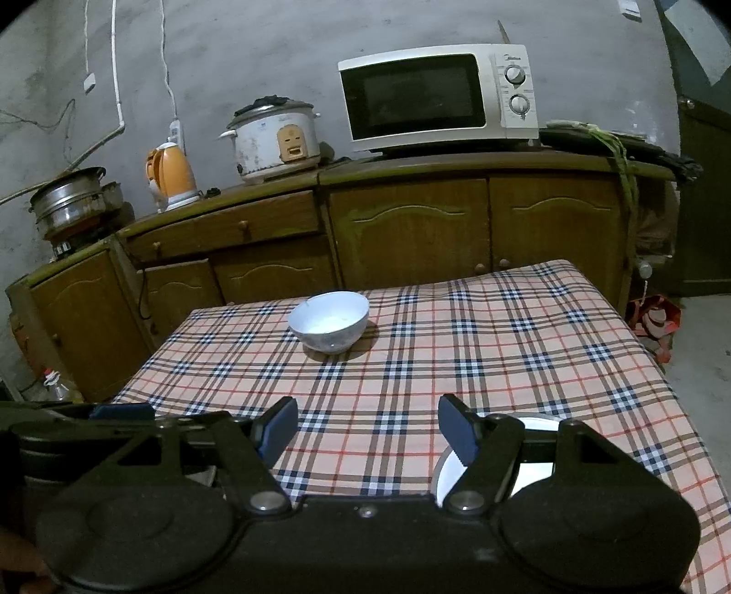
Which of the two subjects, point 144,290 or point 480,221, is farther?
point 144,290

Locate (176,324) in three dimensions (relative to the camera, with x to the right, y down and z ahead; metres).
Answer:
(-0.685, 0.018, 1.086)

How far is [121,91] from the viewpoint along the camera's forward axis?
3.613ft

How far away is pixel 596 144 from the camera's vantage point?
1.916ft

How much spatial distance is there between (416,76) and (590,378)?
736 millimetres

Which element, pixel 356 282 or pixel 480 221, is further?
pixel 356 282

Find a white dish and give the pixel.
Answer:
(537,423)

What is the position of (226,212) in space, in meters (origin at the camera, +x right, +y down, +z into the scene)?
(-0.375, -0.287, 0.825)

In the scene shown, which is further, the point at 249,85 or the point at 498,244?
the point at 249,85

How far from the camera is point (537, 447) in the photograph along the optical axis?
0.254 feet

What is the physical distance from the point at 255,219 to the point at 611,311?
82.9cm

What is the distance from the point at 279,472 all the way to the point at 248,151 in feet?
2.956

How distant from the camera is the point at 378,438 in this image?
0.386 metres

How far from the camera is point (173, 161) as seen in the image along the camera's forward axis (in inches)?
36.99

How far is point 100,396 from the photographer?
1.062 metres

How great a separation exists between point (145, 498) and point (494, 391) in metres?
0.431

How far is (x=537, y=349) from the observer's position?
47.0cm

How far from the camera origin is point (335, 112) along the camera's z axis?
110.0 centimetres
